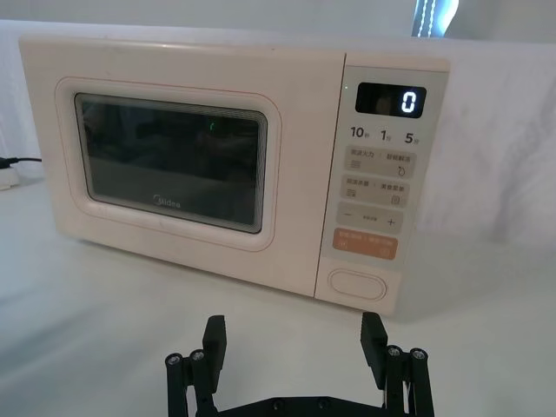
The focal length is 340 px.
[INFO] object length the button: 5.7 cm.
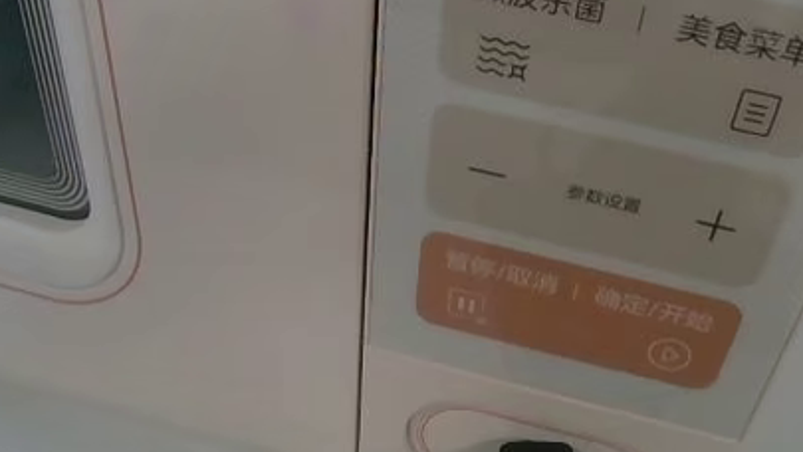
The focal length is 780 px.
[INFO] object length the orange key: 5.8 cm.
